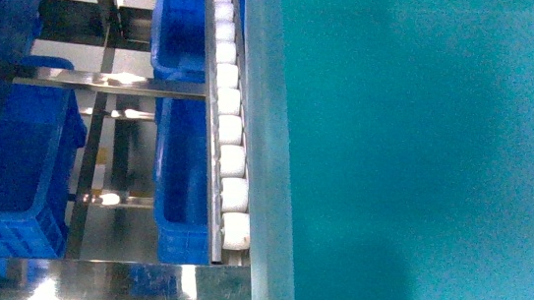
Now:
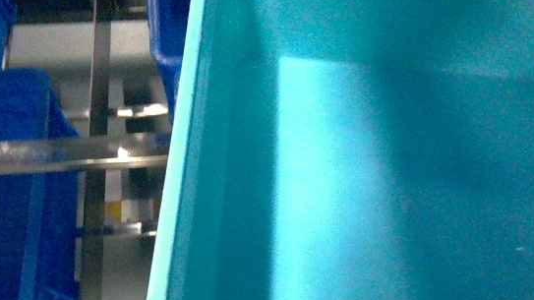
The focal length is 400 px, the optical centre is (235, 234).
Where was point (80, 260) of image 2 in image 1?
[69, 211]
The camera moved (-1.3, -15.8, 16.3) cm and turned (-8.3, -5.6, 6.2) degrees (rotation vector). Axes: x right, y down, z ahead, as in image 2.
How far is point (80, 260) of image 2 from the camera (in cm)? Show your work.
Match in image 1: (69, 211)
Lens distortion: small
With the camera's turn undone = (69, 211) rotated by (8.3, 5.6, -6.2) degrees = (106, 170)
Disparity in y = 170 - 260 = -90 px
Pixels from centre = 170 - 234 = -64 px
Depth = (focal length · move down - pixels from centre · move ahead) / disparity = (400 · (-15.8) - (-64) · 16.3) / (-90) = (-6320 - (-1043.2)) / (-90) = -5276.8 / (-90) = 58.6 cm
